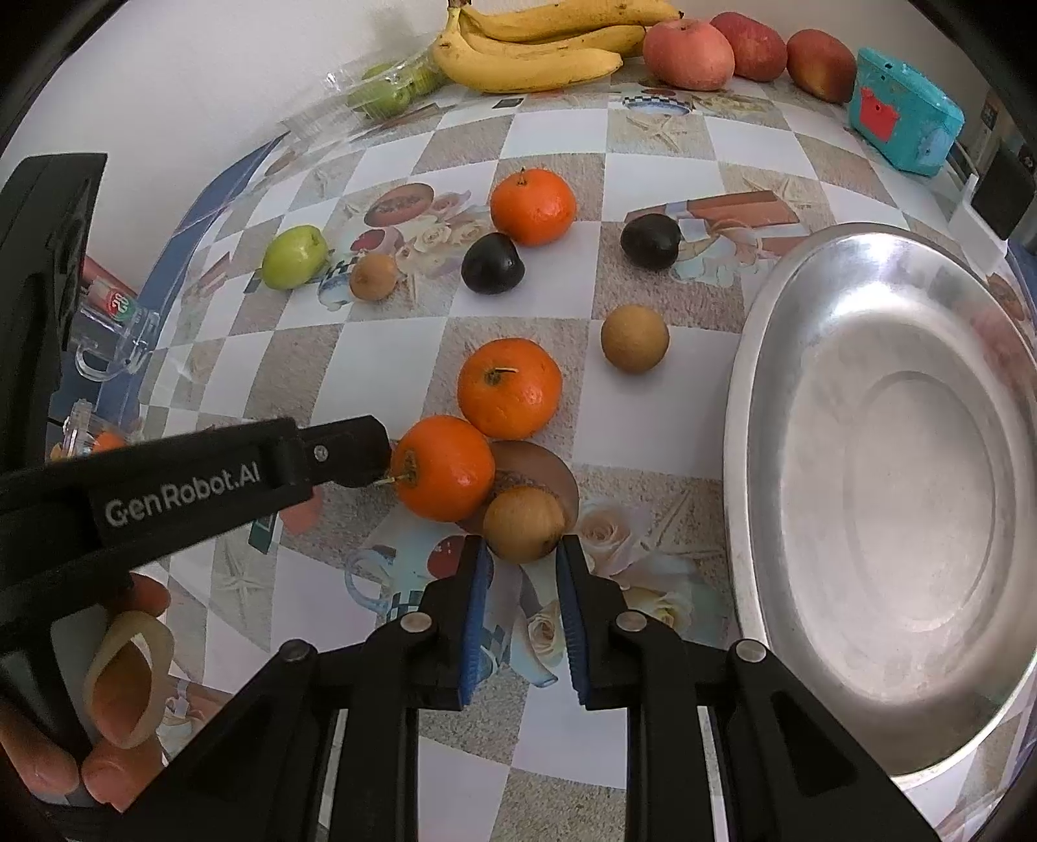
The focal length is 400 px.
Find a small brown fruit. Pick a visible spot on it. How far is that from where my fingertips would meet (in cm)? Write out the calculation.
Where the fingertips would meet: at (520, 555), depth ≈ 12.9 cm
Small brown fruit: at (635, 334), depth ≈ 13.1 cm
Ahead = object depth − fingertip depth = 13.1 − 12.9 = 0.2 cm
Right of the fingertips ≈ 4.0 cm
Down from the fingertips ≈ -7.5 cm
Total distance = √(ahead² + right² + down²) = √(0.2² + 4.0² + (-7.5)²) = 8.5 cm
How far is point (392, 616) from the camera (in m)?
0.145
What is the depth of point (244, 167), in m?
0.391
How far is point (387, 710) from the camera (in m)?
0.054
